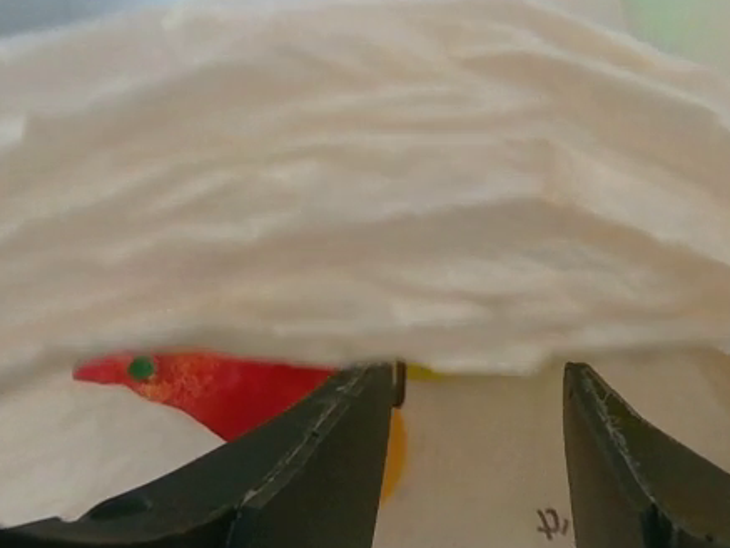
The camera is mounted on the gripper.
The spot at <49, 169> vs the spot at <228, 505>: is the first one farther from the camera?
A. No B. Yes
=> B.
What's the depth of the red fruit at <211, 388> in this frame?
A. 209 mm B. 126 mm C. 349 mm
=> A.
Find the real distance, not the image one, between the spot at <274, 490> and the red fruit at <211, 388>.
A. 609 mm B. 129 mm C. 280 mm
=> B.
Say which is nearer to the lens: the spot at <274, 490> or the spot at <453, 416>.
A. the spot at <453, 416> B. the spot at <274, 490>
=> B.
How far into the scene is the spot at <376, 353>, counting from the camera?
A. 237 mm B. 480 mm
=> A.
